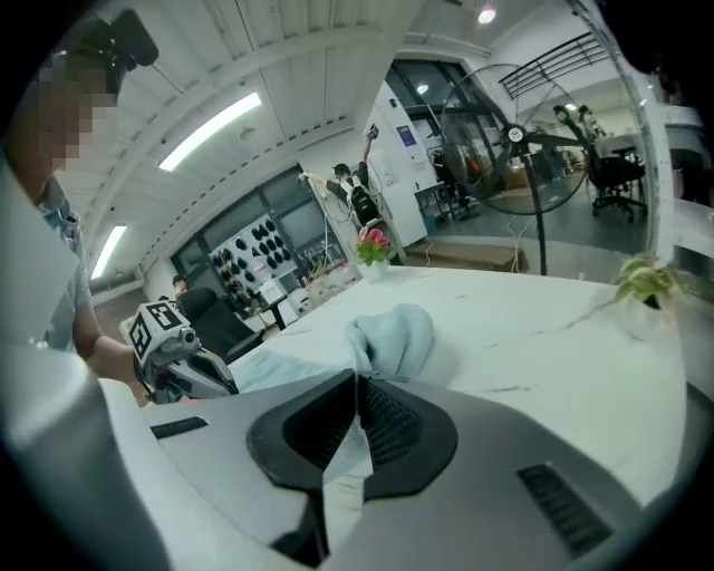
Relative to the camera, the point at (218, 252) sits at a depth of 9.7 ft.
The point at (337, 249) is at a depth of 10.8 ft.
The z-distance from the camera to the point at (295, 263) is 10.7 ft.
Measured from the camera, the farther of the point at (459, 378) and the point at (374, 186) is the point at (374, 186).
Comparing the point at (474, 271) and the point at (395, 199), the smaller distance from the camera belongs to the point at (474, 271).
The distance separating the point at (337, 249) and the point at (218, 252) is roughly 8.5 ft.
